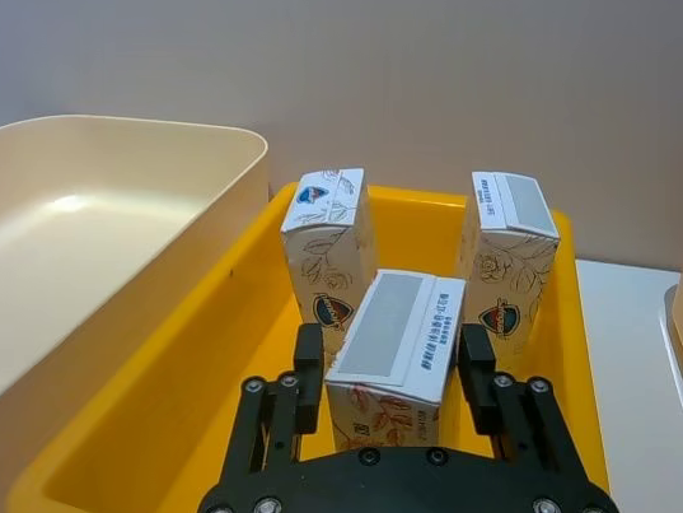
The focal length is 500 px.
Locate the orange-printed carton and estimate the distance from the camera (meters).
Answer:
[392,364], 0.153 meters

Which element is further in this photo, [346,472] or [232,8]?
[232,8]

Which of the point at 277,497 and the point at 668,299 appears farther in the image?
the point at 668,299

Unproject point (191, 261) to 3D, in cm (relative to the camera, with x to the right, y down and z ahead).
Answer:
(-8.4, 0.3, 28.4)

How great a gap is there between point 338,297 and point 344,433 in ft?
0.29

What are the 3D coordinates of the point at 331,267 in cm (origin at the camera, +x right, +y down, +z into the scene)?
(-0.5, 0.5, 23.2)

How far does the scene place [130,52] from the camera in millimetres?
401

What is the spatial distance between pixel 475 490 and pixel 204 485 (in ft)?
0.54

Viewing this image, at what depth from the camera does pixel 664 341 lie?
0.30 m

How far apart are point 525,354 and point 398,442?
0.13 metres

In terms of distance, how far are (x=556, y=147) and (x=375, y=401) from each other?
263 millimetres

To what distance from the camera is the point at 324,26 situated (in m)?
0.34

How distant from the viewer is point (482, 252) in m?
0.22

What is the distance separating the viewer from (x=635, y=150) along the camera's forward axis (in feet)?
1.06

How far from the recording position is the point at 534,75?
1.041 ft

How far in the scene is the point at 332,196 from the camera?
24.0 centimetres

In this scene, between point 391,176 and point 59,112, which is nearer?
point 391,176

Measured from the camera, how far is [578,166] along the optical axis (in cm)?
34.1

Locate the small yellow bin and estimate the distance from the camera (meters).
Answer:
(145,441), 0.208 meters
